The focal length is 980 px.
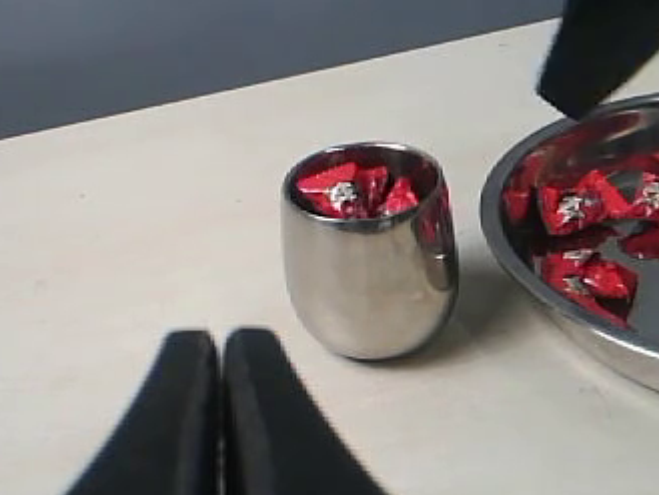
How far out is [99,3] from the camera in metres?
0.905

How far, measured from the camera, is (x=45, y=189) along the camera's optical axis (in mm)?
632

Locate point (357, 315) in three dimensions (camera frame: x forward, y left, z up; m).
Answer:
(0.434, -0.012, -0.029)

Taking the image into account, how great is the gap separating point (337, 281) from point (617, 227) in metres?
0.169

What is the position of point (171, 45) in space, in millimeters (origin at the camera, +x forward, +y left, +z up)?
(948, 155, 199)

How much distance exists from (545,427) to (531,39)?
424 millimetres

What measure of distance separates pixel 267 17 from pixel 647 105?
1.617 feet

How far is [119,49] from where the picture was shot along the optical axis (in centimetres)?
93.4

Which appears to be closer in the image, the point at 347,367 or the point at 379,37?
the point at 347,367

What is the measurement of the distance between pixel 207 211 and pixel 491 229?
18.7 cm

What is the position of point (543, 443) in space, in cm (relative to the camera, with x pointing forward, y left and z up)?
(41.3, -8.2, -7.6)

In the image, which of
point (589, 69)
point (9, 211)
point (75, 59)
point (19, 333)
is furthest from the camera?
point (75, 59)

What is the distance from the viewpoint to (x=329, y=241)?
416 millimetres

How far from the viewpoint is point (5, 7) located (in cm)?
88.2

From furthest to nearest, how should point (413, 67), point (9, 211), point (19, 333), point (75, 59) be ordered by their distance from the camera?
point (75, 59) → point (413, 67) → point (9, 211) → point (19, 333)

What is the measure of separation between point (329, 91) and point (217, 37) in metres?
0.278

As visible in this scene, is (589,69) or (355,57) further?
(355,57)

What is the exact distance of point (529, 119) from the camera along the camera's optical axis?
65.4 cm

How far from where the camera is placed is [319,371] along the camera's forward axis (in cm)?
45.6

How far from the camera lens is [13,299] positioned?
20.70 inches

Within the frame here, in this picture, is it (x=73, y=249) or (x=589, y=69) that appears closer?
(x=589, y=69)

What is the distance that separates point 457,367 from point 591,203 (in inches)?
4.93

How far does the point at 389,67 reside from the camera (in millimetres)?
748
